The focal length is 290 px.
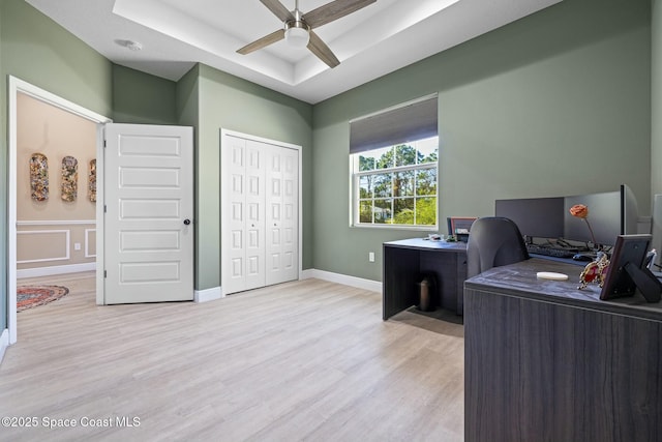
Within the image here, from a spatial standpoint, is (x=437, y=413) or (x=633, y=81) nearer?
(x=437, y=413)

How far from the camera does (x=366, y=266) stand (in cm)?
412

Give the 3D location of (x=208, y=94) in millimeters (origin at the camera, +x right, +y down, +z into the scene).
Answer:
(-1525, -1570, 3654)

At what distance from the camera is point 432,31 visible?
2902 mm

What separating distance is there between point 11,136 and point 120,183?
1118 millimetres

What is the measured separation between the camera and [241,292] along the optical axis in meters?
3.97

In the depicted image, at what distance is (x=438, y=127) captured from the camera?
3367mm

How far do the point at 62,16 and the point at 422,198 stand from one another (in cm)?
405

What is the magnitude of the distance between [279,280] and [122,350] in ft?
7.67

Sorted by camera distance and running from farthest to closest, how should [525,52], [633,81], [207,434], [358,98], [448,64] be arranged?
[358,98], [448,64], [525,52], [633,81], [207,434]

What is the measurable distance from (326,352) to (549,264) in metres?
1.58

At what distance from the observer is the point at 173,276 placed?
3.55 m

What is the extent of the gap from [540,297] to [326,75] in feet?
11.9

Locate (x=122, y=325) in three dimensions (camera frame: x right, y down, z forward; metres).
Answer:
(-1.97, 0.98, 2.77)

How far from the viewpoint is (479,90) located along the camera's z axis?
120 inches

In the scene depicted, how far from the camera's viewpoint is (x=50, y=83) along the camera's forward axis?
2.71m

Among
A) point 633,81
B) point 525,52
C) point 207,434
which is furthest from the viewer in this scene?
point 525,52

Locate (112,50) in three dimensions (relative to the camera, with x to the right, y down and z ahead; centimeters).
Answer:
(-245, -191, 329)

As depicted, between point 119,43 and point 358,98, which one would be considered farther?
point 358,98

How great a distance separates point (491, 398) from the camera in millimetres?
1076

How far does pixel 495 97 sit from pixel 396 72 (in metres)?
1.30

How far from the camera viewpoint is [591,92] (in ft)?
8.02

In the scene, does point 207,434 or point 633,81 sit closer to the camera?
point 207,434
